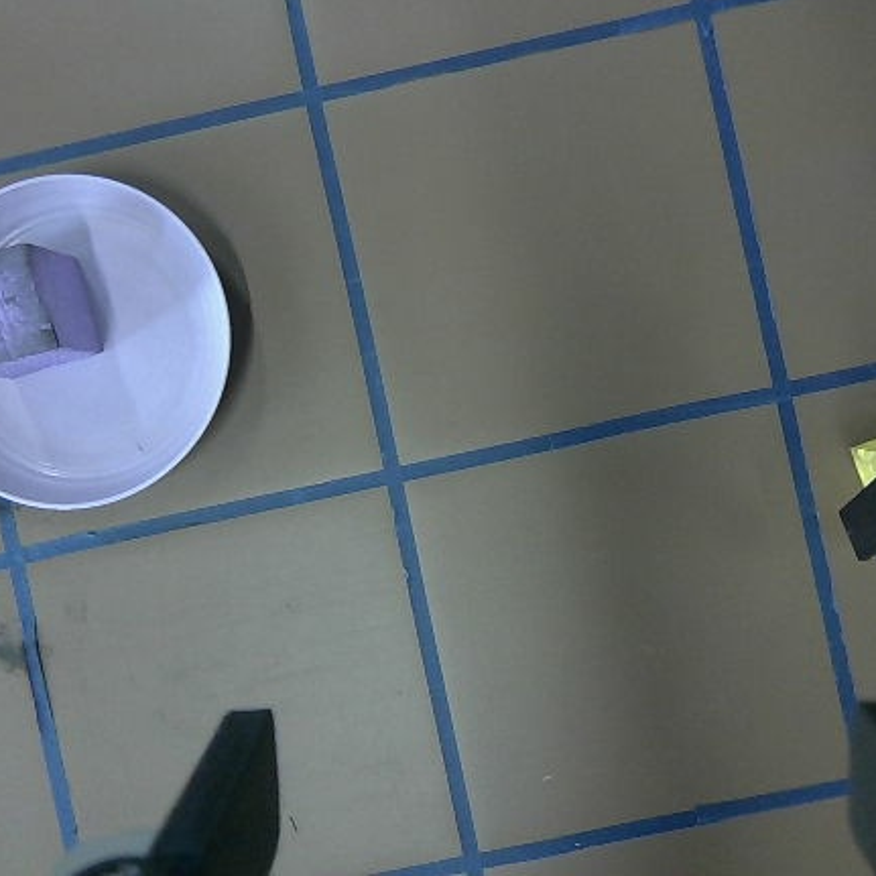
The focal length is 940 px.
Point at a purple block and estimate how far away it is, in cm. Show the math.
Location: (19, 305)
Edges: (2, 250), (32, 370)
Apparent size = √((32 - 2)² + (370 - 250)²) = 124 px
Actual size ≈ 6.9 cm
Distance from the camera = focal length · actual size / apparent size = 940 · 6.9 / 124 = 52.3 cm
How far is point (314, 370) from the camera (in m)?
0.58
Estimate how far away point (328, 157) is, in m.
0.58
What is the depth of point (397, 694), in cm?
57.0
